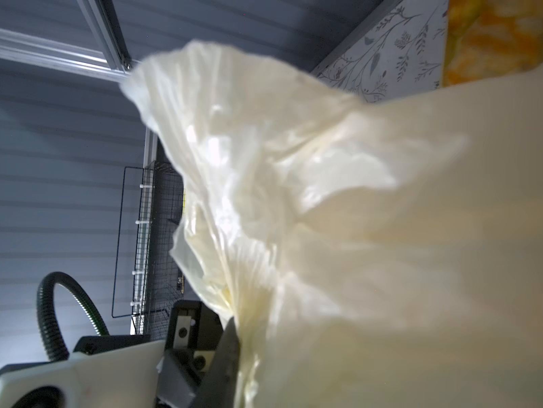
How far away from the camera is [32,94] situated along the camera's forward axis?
502 mm

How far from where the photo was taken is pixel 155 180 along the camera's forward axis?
0.599m

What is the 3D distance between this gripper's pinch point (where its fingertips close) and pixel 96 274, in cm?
65.4

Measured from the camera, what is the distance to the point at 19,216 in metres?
0.495

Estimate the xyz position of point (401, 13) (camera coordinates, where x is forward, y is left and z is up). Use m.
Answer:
(0.336, -0.185, 0.255)

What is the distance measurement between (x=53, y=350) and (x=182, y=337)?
0.070 meters

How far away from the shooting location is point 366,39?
15.54 inches

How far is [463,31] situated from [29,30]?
2.588 feet

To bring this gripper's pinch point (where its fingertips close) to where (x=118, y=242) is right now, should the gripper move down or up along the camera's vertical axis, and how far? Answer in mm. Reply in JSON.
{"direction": "down", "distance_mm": 46}

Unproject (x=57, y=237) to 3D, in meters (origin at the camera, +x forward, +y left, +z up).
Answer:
(0.525, 0.531, -0.078)

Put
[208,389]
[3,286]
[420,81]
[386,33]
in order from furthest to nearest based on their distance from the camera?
[3,286]
[386,33]
[420,81]
[208,389]

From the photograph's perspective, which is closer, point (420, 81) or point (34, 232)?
point (420, 81)

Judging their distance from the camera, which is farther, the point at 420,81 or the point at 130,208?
the point at 130,208

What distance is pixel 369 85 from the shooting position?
386mm

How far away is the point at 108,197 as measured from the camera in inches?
22.34

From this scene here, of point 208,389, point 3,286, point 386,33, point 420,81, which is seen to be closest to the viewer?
point 208,389

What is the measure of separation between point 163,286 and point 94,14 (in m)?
0.581

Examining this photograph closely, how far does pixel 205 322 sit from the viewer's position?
0.164 meters

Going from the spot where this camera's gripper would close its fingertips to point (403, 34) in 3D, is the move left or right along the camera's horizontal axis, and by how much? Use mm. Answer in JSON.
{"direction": "right", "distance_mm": 193}

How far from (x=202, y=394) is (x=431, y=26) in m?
0.409

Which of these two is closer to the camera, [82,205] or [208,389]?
[208,389]

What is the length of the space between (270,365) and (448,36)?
0.347 metres

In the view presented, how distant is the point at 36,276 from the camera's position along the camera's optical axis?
1.673 feet

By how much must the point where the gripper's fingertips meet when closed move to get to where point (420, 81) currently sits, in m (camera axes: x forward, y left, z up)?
(0.211, -0.199, 0.195)

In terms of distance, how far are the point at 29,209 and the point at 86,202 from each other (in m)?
0.118

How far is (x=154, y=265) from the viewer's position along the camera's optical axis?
601mm

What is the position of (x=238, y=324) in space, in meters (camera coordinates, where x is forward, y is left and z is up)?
(0.094, 0.014, -0.046)
